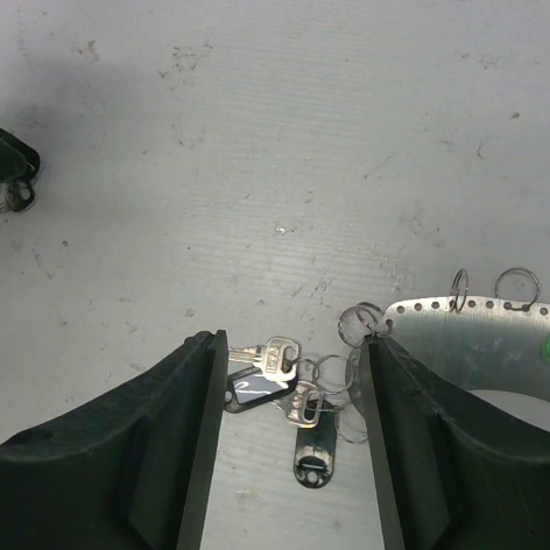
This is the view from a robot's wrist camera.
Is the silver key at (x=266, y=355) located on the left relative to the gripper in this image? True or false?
True.

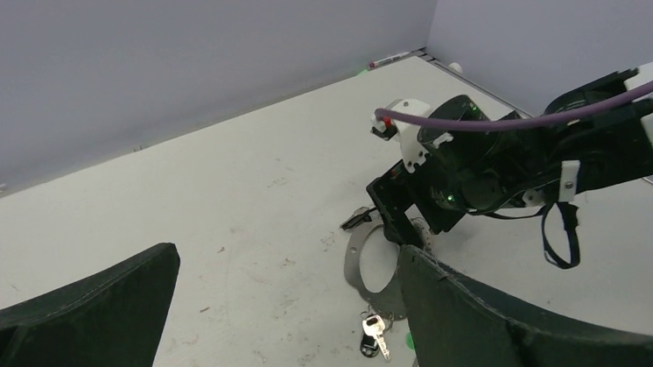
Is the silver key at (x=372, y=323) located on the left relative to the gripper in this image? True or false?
False.

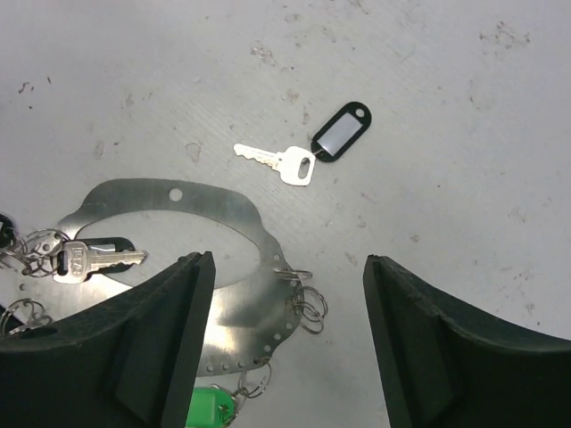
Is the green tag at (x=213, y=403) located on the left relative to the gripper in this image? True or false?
True.

